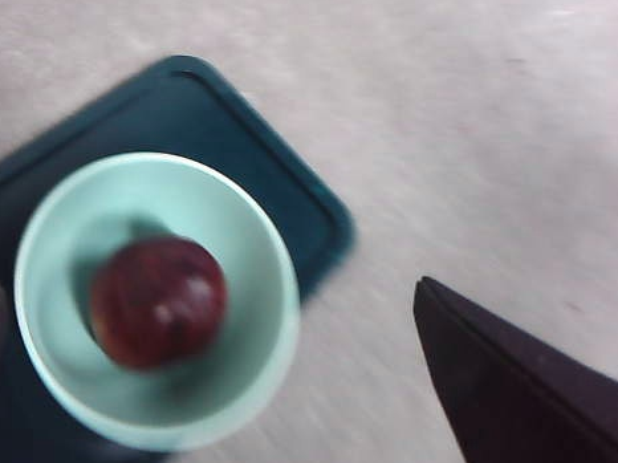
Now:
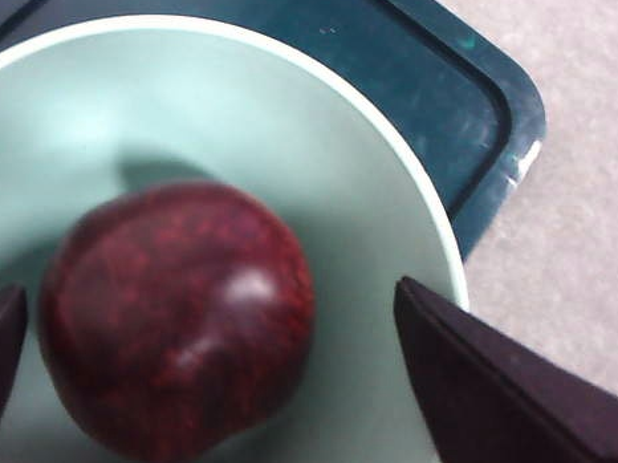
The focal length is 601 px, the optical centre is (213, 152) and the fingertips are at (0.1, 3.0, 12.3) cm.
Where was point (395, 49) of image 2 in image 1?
[282, 186]
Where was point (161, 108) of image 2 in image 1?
[158, 199]
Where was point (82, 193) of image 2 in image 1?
[107, 236]
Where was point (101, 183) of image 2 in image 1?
[117, 233]
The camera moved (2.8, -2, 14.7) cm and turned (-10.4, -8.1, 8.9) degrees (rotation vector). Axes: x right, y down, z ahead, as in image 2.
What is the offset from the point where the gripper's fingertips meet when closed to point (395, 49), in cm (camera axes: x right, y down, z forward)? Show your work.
In image 1: (282, 186)
Lens distortion: small
With the camera's turn undone = (282, 186) rotated by (10.4, 8.1, -8.9) degrees = (367, 58)
Disparity in x = 367 − 395 = -28 px
Pixels from centre = 367 − 213 = 154 px
Depth = (focal length × move right − pixels from centre × move ahead) / disparity = (601 × 2.8 − 154 × 14.7) / (-28) = (1682.8 − 2263.8) / (-28) = -581 / (-28) = 20.8 cm
Right of the camera = (x − centre x) × depth / focal length = (395 − 213) × 20.8 / 601 = 6.3 cm
Down from the camera = (y − centre y) × depth / focal length = (49 − 152) × 20.8 / 601 = -3.6 cm
Offset = (right, down, depth) − fingertips = (6.3, -3.6, 20.8) − (0.1, 3.0, 12.3) = (6.2, -6.6, 8.5) cm
Between the fingers? no
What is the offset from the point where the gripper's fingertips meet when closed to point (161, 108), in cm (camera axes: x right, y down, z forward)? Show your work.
In image 1: (158, 199)
Lens distortion: small
With the camera's turn undone = (158, 199) rotated by (10.4, 8.1, -8.9) degrees = (242, 91)
Disparity in x = 242 − 161 = 81 px
Pixels from centre = 242 − 213 = 29 px
Depth = (focal length × move right − pixels from centre × move ahead) / disparity = (601 × 2.8 − 29 × 14.7) / 81 = (1682.8 − 426.3) / 81 = 1256.5 / 81 = 15.5 cm
Right of the camera = (x − centre x) × depth / focal length = (161 − 213) × 15.5 / 601 = -1.3 cm
Down from the camera = (y − centre y) × depth / focal length = (108 − 152) × 15.5 / 601 = -1.1 cm
Offset = (right, down, depth) − fingertips = (-1.3, -1.1, 15.5) − (0.1, 3.0, 12.3) = (-1.4, -4.1, 3.2) cm
Between the fingers? no
